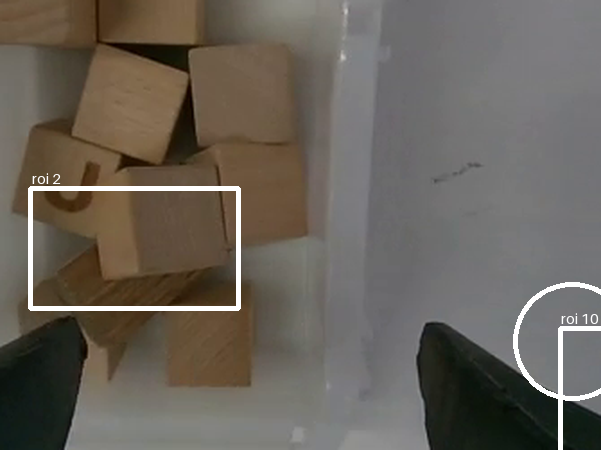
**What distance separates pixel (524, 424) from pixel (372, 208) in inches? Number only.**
6.9

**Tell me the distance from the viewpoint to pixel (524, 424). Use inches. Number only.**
3.5

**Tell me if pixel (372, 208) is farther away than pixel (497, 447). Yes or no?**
Yes

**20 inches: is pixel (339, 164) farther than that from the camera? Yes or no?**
No

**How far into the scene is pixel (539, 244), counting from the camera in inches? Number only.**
10.5

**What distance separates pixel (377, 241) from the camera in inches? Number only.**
10.4

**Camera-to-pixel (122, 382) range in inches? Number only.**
9.4

